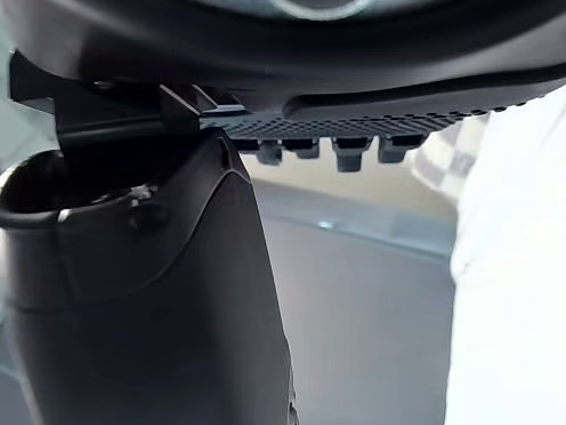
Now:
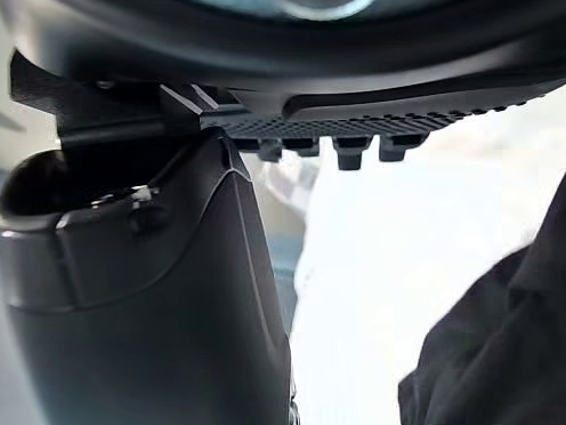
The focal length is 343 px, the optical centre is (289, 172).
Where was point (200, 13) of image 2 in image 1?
on the gripper
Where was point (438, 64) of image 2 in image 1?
on the gripper
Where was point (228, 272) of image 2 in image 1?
on the gripper
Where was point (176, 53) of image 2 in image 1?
on the gripper
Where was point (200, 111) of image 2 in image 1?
on the gripper
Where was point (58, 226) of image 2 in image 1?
on the gripper
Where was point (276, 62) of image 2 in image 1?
on the gripper
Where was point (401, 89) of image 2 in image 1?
on the gripper
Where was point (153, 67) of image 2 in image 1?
on the gripper
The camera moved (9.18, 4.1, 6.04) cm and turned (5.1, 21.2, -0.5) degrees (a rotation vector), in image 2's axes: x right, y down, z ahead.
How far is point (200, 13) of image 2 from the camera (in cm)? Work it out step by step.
Same point in image 1: it moves with the camera, so can't triangulate
Depth ≈ 4.9 cm
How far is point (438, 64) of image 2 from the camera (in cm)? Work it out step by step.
Same point in image 1: it moves with the camera, so can't triangulate
Depth ≈ 5.6 cm
